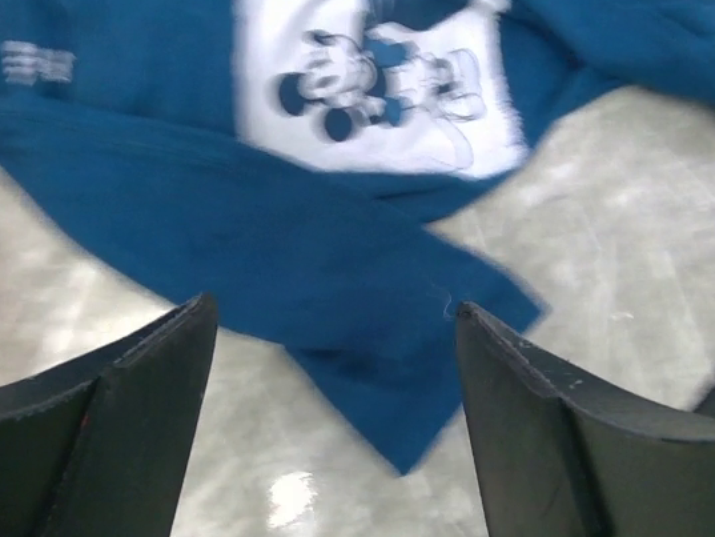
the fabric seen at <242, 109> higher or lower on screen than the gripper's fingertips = higher
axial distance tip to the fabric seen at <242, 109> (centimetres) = 18
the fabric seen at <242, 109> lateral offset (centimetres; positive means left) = 6
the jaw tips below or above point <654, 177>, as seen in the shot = below
